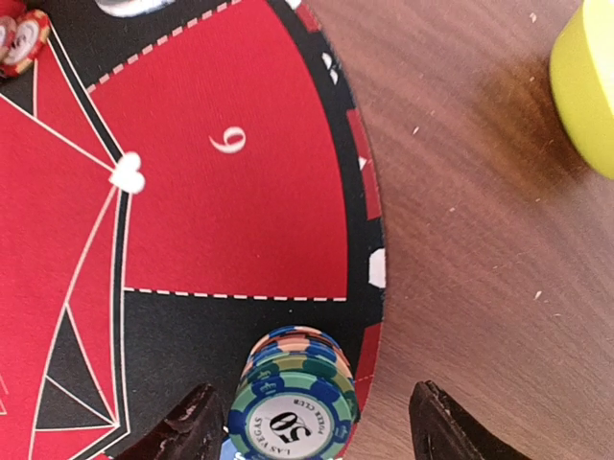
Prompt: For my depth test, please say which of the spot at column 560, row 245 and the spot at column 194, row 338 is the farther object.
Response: The spot at column 560, row 245

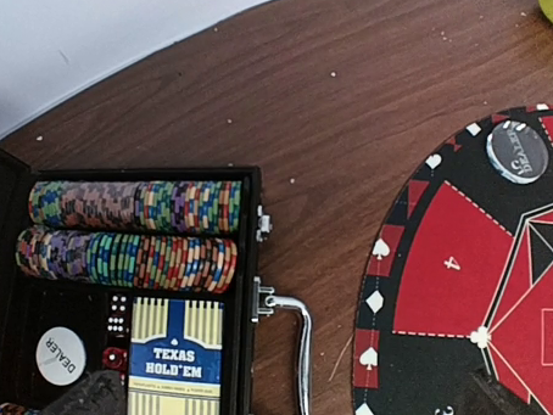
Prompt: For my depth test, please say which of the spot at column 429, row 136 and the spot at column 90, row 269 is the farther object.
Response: The spot at column 429, row 136

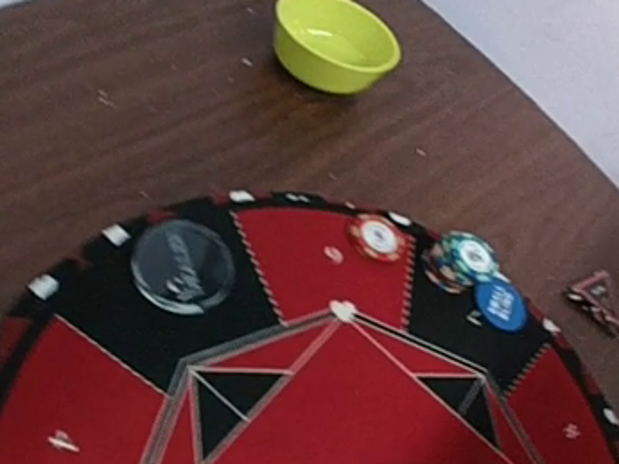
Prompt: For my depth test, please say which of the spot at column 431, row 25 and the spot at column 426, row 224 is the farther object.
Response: The spot at column 431, row 25

